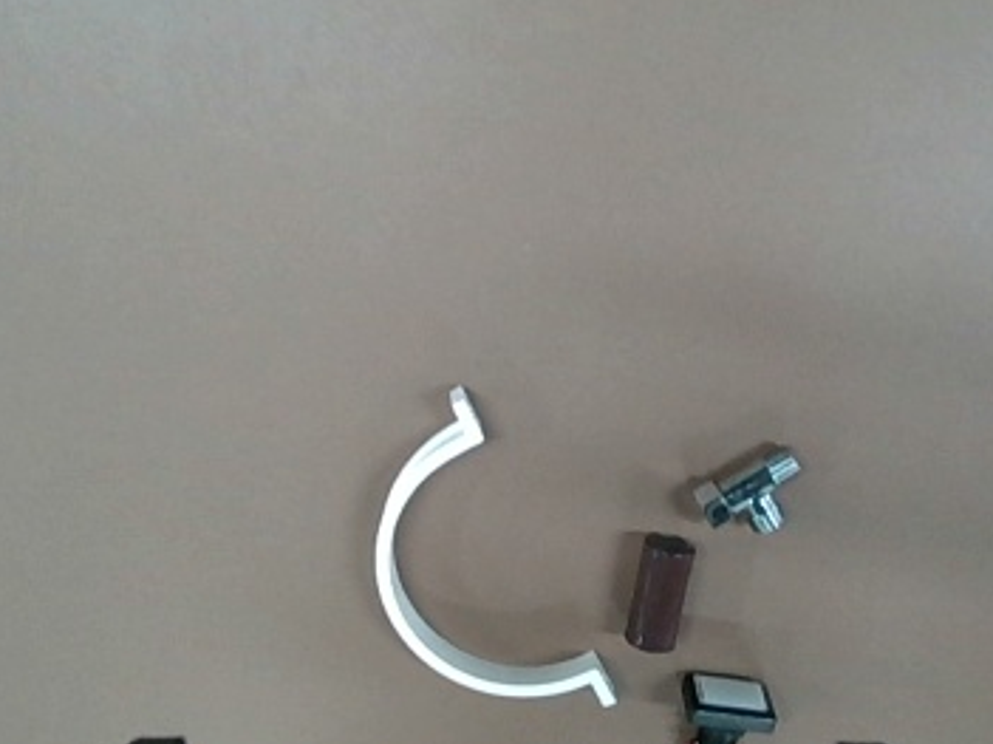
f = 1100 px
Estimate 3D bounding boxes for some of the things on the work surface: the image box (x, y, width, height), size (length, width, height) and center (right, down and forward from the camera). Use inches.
white curved plastic part: [373, 388, 244, 319], [7.6, 3.7, 0.9], [-0.7, 4.5, 24.0] in
dark brown cylinder: [625, 535, 71, 118], [2.5, 1.1, 1.0], [3.5, 4.8, 24.0] in

